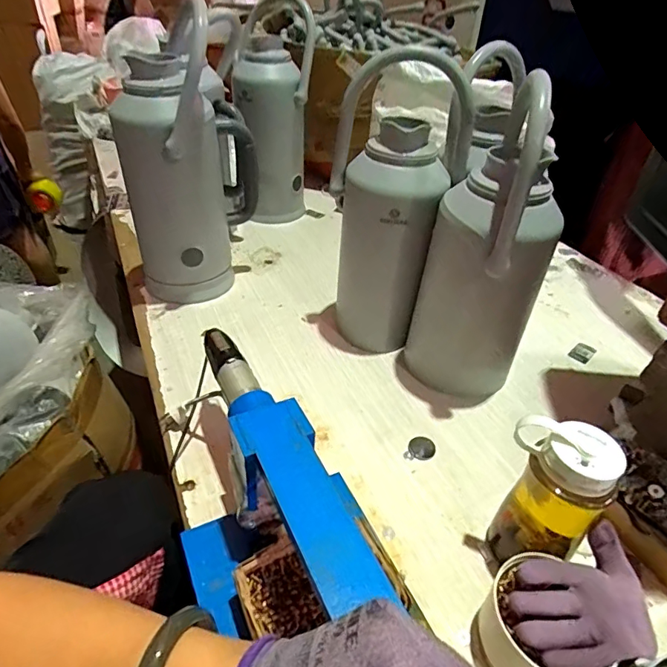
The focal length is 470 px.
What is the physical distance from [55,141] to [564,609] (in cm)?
238.5

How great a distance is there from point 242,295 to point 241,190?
252 millimetres

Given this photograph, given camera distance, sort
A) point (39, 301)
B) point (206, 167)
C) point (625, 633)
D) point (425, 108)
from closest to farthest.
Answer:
1. point (625, 633)
2. point (206, 167)
3. point (425, 108)
4. point (39, 301)

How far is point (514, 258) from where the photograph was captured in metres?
0.58

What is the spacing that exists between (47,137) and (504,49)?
212.3 centimetres

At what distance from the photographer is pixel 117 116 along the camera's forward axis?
678 mm

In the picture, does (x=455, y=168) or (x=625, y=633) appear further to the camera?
(x=455, y=168)

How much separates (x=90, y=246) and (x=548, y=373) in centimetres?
113.2

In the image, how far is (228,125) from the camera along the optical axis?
2.541ft

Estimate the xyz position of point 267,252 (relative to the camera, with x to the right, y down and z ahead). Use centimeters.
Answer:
(-14.6, -17.9, 103.6)

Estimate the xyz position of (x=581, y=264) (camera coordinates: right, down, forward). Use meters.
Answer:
(0.559, -0.155, 1.064)

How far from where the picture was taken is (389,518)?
57.3 cm

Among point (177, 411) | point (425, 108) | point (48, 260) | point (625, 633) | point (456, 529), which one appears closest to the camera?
point (625, 633)

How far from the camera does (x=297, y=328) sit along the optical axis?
84.5 centimetres

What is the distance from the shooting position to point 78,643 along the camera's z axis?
0.27m

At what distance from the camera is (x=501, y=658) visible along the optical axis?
1.475ft

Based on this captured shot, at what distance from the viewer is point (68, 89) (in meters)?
1.71

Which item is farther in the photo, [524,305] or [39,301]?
[39,301]

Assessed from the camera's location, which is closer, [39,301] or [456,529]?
[456,529]

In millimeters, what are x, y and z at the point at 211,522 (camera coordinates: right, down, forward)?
(-140, 217, 540)

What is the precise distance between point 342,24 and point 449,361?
99.7cm

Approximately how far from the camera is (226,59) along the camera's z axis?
0.94 meters

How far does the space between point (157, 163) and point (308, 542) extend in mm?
569
